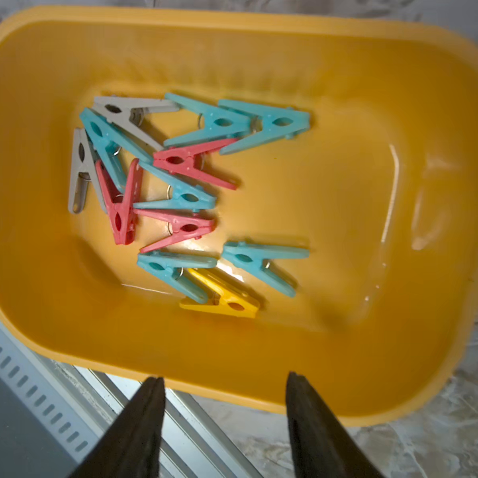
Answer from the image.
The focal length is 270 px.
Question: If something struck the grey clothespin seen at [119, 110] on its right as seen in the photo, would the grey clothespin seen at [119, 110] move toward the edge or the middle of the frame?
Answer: The edge

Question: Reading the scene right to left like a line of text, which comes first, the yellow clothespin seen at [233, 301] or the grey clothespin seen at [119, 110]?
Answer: The yellow clothespin

